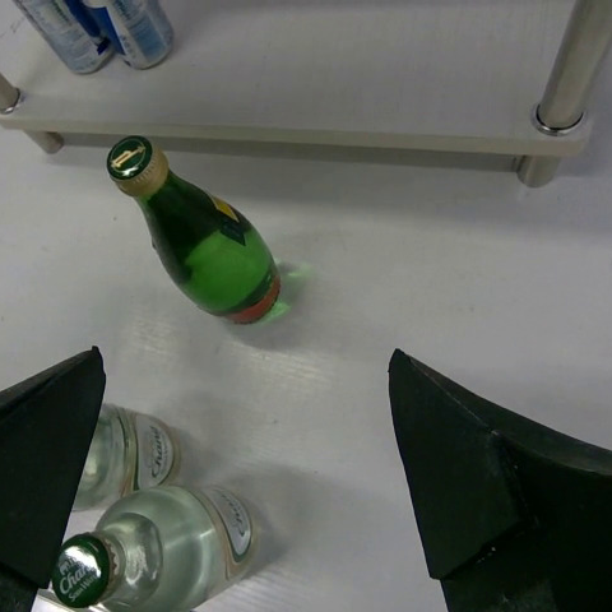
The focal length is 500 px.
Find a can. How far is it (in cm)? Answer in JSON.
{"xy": [63, 22], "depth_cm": 40.4}
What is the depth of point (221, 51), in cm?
41.6
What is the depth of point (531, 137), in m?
0.32
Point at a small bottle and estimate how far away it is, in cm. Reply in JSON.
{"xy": [167, 547], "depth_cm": 23.1}
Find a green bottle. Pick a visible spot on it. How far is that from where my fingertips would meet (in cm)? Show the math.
Where the fingertips would meet: at (243, 366), depth ≈ 14.9 cm
Green bottle: at (213, 251), depth ≈ 29.8 cm
Ahead = object depth - fingertip depth = 29.8 - 14.9 = 14.9 cm
Right of the fingertips ≈ -2.3 cm
Down from the fingertips ≈ -4.9 cm
Straight-line distance = √(ahead² + right² + down²) = √(14.9² + (-2.3)² + (-4.9)²) = 15.9 cm
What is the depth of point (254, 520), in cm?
35.0
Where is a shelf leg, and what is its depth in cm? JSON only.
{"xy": [596, 22], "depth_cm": 24.2}
